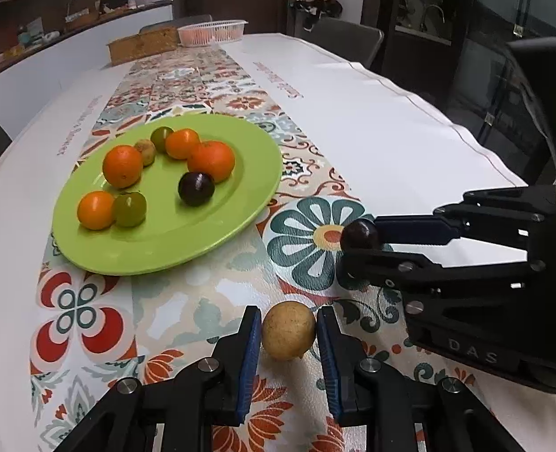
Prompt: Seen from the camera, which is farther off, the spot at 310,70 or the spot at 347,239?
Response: It would be the spot at 310,70.

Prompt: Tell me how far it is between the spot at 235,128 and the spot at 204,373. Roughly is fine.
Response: ~253 millimeters

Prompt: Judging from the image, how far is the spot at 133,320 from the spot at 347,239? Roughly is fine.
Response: Looks like 146 millimeters.

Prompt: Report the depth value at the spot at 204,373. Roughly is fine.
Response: About 72 millimeters.

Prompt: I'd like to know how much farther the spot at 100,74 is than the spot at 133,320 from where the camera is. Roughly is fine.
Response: The spot at 100,74 is 532 millimeters farther back.

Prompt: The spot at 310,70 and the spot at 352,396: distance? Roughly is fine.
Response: My estimate is 598 millimeters.

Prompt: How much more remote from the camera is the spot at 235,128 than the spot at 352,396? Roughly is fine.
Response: About 211 millimeters further away.

